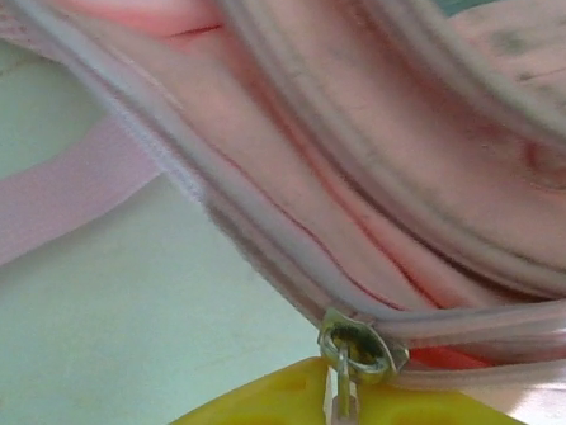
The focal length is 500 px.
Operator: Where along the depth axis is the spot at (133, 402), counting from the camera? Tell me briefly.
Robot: It's roughly 17.0 centimeters from the lens.
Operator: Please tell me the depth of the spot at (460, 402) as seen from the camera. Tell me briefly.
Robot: Somewhere near 7.1 centimeters.
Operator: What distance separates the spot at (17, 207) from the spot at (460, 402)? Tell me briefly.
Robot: 14.7 centimeters
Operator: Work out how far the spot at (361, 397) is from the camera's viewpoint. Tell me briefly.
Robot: Roughly 7.5 centimeters from the viewpoint.
